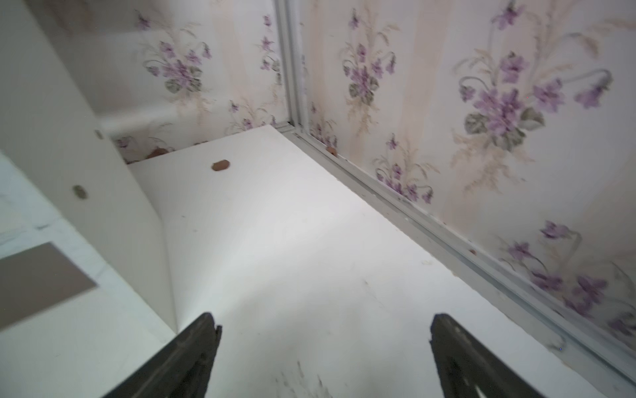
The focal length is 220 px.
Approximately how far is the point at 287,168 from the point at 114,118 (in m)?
0.332

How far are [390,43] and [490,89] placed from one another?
14.9 cm

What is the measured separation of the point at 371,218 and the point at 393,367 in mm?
144

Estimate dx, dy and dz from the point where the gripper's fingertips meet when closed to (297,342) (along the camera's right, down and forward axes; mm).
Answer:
(-18, 54, 79)

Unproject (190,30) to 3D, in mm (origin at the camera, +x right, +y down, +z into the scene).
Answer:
(-235, -286, 406)

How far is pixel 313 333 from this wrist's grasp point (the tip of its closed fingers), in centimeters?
9.7

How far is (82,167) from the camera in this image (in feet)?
0.474

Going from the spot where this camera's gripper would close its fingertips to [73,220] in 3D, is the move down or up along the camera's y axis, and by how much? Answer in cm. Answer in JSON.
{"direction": "up", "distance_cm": 4.0}

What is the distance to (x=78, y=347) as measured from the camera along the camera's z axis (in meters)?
0.178

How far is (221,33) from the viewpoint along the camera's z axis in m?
0.431

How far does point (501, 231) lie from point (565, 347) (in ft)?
0.404

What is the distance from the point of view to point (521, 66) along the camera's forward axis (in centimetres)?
21.2

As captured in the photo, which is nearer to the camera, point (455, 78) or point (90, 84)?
point (455, 78)

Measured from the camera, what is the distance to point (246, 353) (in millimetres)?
170

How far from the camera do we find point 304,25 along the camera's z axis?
0.447m

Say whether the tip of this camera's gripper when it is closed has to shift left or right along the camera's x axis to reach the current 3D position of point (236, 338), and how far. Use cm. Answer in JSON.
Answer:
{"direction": "left", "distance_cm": 6.7}

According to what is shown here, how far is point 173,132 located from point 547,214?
600mm

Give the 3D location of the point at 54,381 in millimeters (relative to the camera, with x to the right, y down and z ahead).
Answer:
(-192, 124, 162)

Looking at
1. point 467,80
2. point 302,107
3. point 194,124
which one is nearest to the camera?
point 467,80

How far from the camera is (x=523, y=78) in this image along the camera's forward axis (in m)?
0.214

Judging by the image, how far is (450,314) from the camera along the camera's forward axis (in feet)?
0.606

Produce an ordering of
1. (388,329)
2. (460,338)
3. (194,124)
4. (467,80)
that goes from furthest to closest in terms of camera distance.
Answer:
(194,124)
(467,80)
(388,329)
(460,338)

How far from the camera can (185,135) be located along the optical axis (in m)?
0.474

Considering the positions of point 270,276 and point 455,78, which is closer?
point 270,276

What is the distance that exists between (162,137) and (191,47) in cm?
17.3

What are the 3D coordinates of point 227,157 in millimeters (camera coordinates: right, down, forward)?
(-168, -69, 407)

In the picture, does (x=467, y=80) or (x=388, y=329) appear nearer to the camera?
(x=388, y=329)
